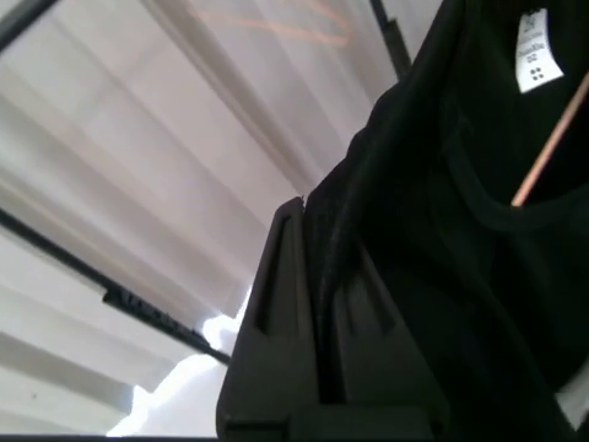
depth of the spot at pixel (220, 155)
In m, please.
Approximately 1.152 m.
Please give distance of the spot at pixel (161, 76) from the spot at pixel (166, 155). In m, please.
Just about 0.205 m.
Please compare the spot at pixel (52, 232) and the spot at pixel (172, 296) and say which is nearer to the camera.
The spot at pixel (52, 232), it seems.
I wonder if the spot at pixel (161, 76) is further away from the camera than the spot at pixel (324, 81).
nope
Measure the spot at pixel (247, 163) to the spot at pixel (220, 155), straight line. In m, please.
Somewhere around 0.094 m.
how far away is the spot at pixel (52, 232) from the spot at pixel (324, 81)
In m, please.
Around 0.869 m, point to point.
